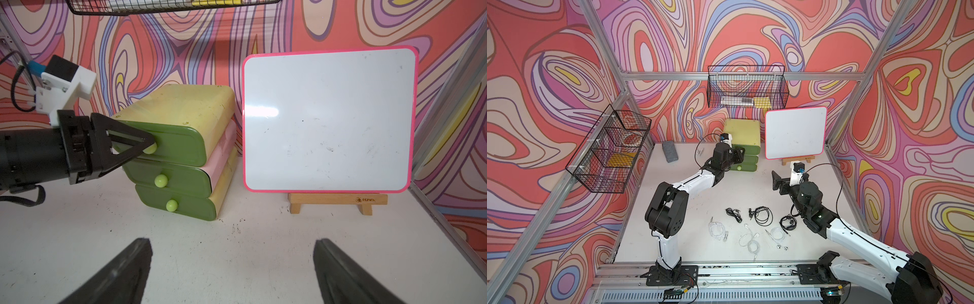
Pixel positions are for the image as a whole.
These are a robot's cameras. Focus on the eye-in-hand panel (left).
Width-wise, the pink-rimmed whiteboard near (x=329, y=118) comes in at 13.7 inches.
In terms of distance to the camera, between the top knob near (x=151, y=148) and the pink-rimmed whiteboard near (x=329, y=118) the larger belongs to the pink-rimmed whiteboard.
